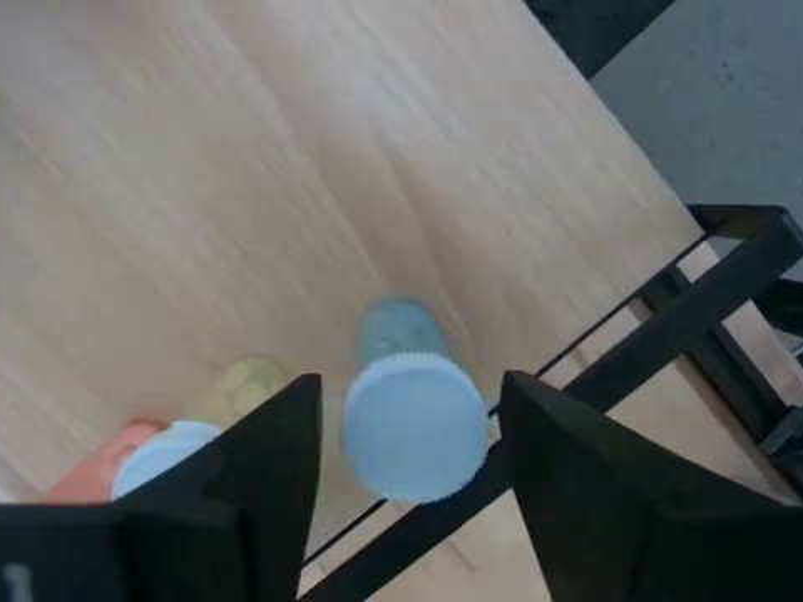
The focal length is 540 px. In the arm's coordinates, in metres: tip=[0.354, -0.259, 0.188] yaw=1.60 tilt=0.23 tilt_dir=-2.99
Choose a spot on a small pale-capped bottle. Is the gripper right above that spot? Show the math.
Small pale-capped bottle: pixel (412, 417)
Spot straight below the gripper: (411, 396)
Error right in the picture: about -0.002 m
Error up in the picture: about 0.002 m
Picture right, in the arm's axes = (cos(yaw), sin(yaw)) = (cos(1.60), sin(1.60)) = (-0.029, 1.000)
Picture up, in the arm's axes = (-sin(yaw), cos(yaw)) = (-1.000, -0.029)
Move = error right * picture right + error up * picture up = -0.002 * (-0.029, 1.000) + 0.002 * (-1.000, -0.029) = (-0.002, -0.002) m
Goal = tip + move = (0.354, -0.259) + (-0.002, -0.002) = (0.352, -0.261) m
Distance to move = sqrt((-0.002)^2 + (-0.002)^2) = 0.003 m
Lined up (within 0.02 m)? 0.003 < 0.02, so yes
